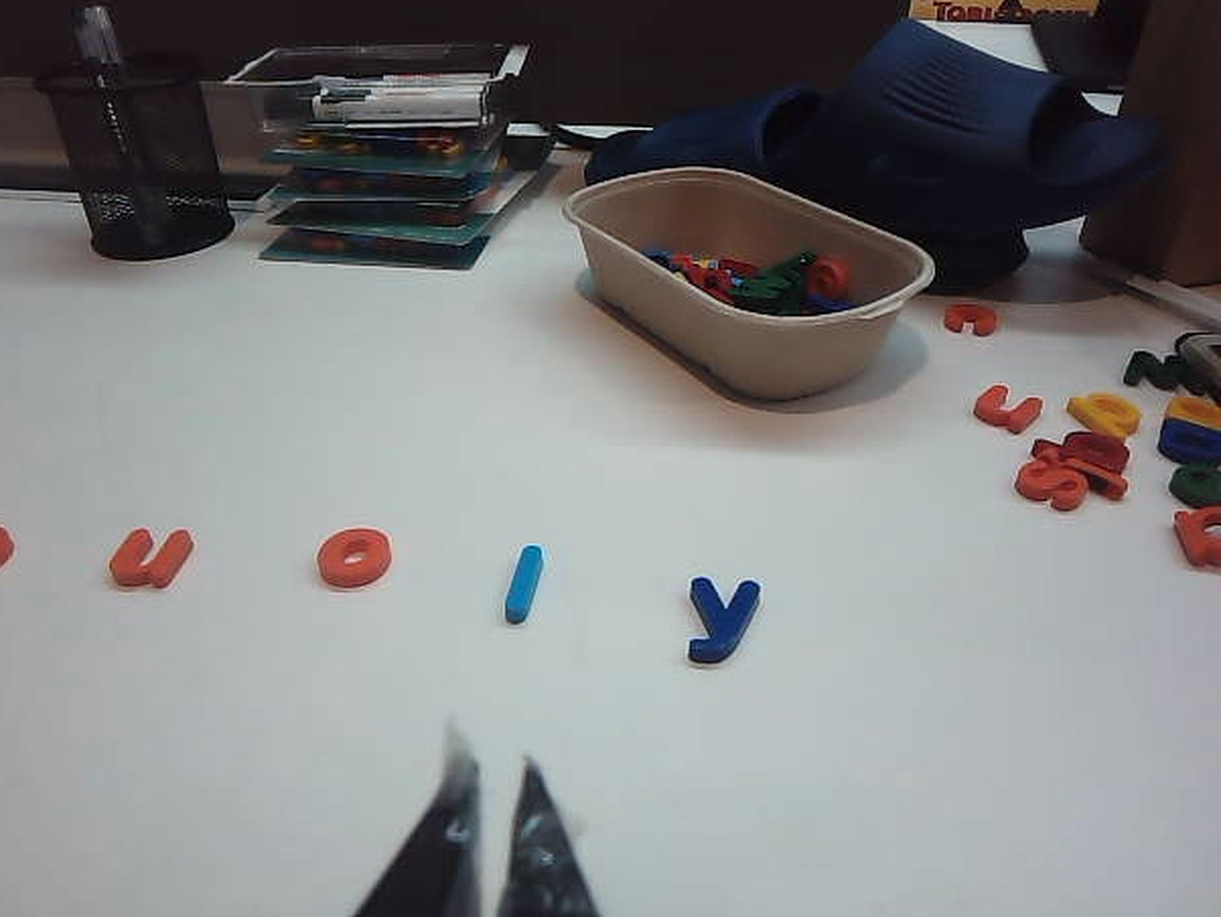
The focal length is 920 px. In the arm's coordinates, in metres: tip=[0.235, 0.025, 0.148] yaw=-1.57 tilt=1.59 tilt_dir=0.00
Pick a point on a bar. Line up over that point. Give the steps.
Bar: at (526, 583)
Where the gripper would land: below the picture
Error right in the picture ≈ -0.016 m
Error up in the picture ≈ 0.174 m
Picture right, in the arm's axes = (cos(yaw), sin(yaw)) = (cos(-1.57), sin(-1.57)) = (0.001, -1.000)
Picture up, in the arm's axes = (-sin(yaw), cos(yaw)) = (1.000, 0.001)
Move = error right × picture right + error up × picture up = -0.016 × (0.001, -1.000) + 0.174 × (1.000, 0.001) = (0.174, 0.016) m
Target = tip + move = (0.235, 0.025) + (0.174, 0.016) = (0.409, 0.041) m
Distance to move = √(0.174² + 0.016²) = 0.175 m
Already lined up (within 0.02 m)? 0.175 ≥ 0.02, so no
